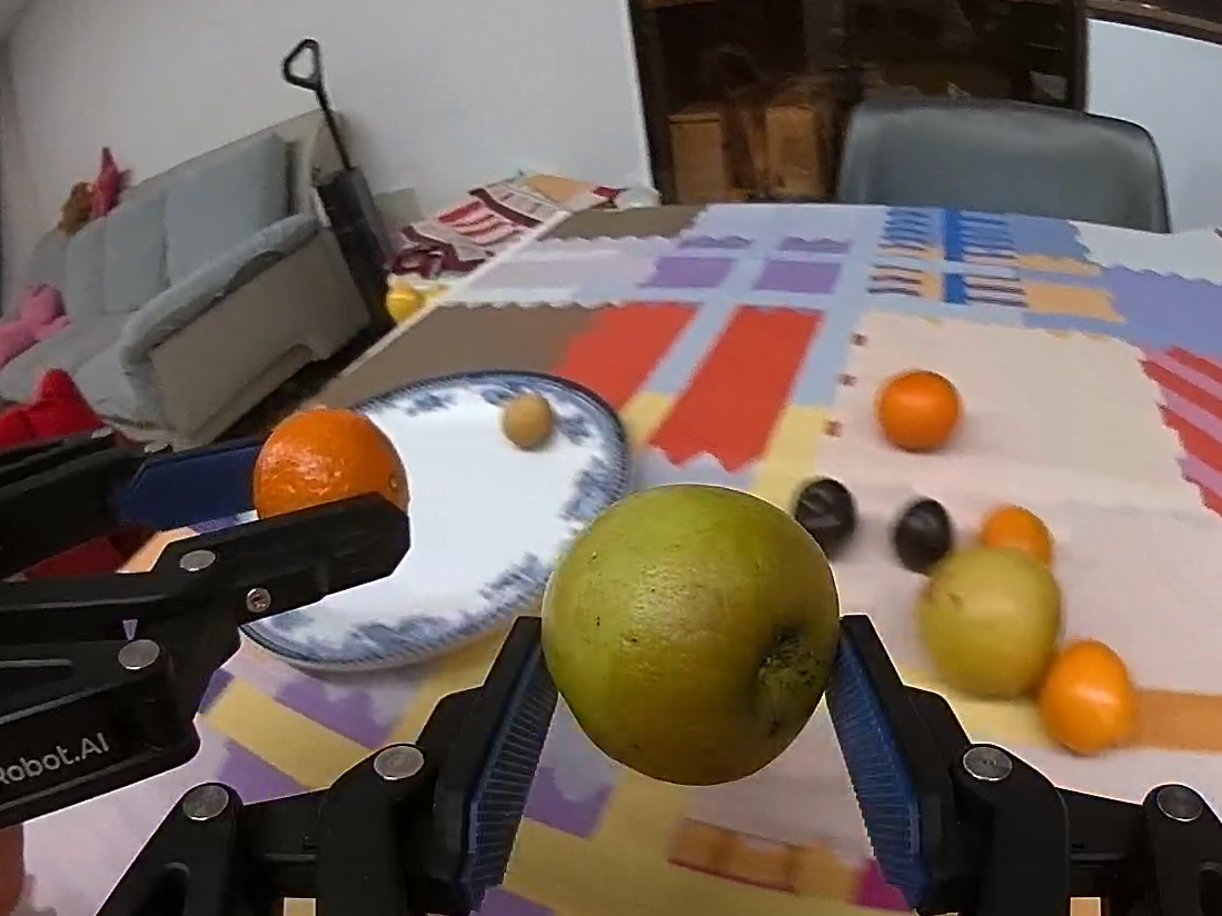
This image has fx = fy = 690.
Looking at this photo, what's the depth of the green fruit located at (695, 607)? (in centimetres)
About 9.1 cm.
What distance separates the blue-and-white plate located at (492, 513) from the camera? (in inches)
About 12.1 in.
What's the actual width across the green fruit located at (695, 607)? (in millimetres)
About 46 mm.
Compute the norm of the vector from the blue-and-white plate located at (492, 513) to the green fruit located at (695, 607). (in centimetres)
About 23.5 cm.
